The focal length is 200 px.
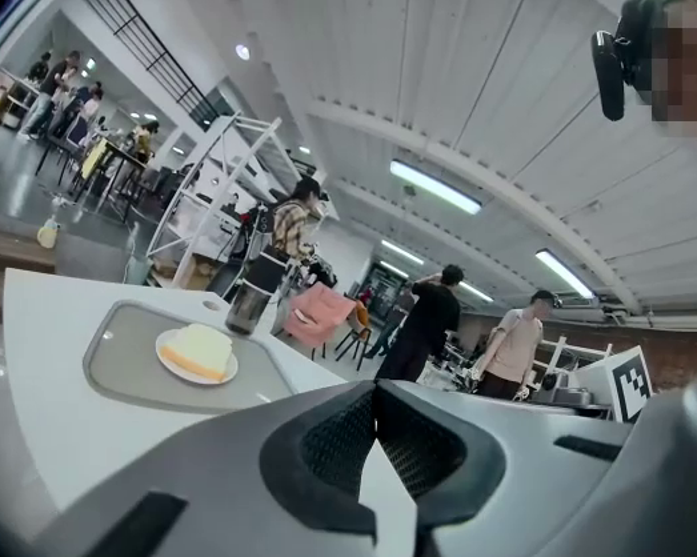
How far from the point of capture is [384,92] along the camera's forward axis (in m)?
1.634

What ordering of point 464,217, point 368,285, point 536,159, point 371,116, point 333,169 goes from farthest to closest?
1. point 368,285
2. point 333,169
3. point 464,217
4. point 371,116
5. point 536,159

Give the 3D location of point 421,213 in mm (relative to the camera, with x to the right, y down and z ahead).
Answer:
(1395, -1264, 3620)

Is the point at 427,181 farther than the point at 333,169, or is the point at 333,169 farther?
the point at 333,169

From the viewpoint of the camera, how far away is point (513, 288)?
3733 mm

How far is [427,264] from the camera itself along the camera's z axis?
14.906ft

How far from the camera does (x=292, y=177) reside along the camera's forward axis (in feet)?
7.858

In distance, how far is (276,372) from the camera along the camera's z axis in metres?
0.432

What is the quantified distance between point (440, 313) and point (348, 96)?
2691 mm

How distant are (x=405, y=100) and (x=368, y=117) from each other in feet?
1.822

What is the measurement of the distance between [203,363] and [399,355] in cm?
193.8

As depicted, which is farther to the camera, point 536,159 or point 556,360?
point 556,360

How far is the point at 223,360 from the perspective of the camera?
1.061ft

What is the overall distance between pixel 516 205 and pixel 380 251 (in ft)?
10.719

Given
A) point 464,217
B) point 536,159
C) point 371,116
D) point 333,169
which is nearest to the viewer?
point 536,159

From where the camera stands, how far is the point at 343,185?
405.2 cm

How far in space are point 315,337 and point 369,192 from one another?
3096 mm

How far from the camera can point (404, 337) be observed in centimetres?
197.2

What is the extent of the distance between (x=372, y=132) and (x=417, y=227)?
2185 mm

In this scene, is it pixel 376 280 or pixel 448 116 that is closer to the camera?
pixel 448 116

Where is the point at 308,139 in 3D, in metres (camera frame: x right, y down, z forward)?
(-0.661, -2.129, 2.750)

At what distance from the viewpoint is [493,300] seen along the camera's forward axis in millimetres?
4304

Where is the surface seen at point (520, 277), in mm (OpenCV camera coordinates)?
(3611, -18, 3361)
